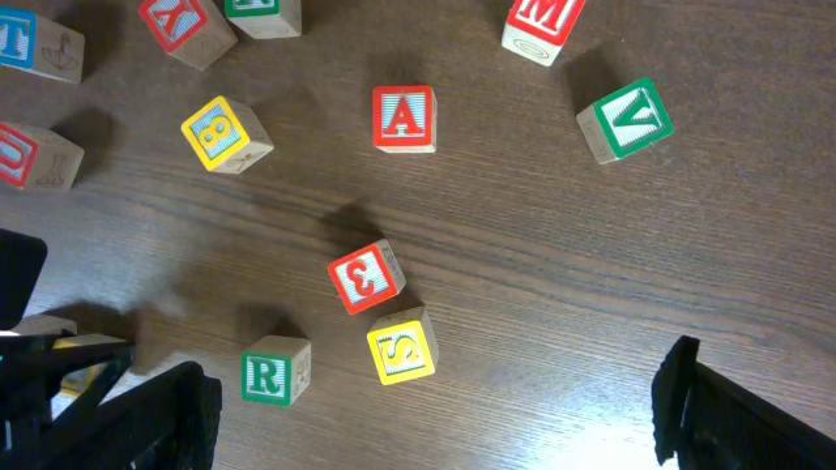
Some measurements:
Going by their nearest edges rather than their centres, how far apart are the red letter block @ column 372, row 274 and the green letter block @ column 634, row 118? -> roughly 11.7 cm
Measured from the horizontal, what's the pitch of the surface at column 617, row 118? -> roughly 1 degree
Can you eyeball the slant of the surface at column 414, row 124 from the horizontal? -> roughly 0 degrees
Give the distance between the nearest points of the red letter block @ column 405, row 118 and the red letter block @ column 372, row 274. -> roughly 4.6 cm
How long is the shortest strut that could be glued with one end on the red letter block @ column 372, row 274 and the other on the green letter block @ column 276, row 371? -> roughly 4.2 cm
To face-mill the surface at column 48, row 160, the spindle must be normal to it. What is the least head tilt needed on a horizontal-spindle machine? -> roughly 0 degrees
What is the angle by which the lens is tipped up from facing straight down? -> roughly 8 degrees
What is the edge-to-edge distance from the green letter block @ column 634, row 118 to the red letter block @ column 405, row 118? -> roughly 7.3 cm
